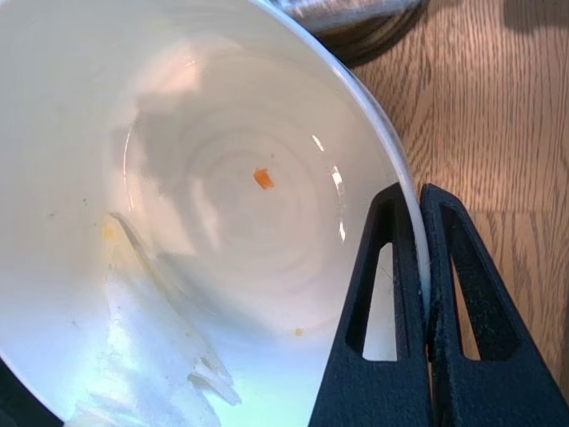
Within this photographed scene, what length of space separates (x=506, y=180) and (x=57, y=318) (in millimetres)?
460

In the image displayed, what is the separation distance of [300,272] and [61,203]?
0.076m

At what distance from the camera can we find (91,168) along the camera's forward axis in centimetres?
17.4

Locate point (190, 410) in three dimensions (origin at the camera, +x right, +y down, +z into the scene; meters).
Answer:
(-0.028, 0.061, 0.167)

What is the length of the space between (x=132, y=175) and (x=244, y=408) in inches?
3.30

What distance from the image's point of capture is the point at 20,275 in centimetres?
16.5

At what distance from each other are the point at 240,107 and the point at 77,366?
93mm

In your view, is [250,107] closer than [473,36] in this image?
Yes

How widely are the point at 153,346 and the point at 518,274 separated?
0.465 metres

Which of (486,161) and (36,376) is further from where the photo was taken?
(486,161)

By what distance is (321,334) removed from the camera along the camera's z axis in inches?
6.89

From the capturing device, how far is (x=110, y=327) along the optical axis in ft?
0.589

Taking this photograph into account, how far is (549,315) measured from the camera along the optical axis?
0.537 m

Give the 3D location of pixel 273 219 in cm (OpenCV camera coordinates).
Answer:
(-0.3, 0.2, 17.1)

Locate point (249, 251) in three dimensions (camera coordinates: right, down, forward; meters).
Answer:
(-0.011, 0.013, 0.178)

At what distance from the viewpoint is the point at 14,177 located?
160 millimetres

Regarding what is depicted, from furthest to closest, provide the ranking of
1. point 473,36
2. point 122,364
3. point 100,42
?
point 473,36, point 122,364, point 100,42

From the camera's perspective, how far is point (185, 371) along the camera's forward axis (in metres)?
0.173

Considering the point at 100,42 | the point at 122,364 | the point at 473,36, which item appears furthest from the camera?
the point at 473,36

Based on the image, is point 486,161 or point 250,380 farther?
point 486,161

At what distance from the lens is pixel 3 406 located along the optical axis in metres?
0.423

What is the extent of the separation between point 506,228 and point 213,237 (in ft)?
1.415

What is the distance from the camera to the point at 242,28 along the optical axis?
0.132 metres
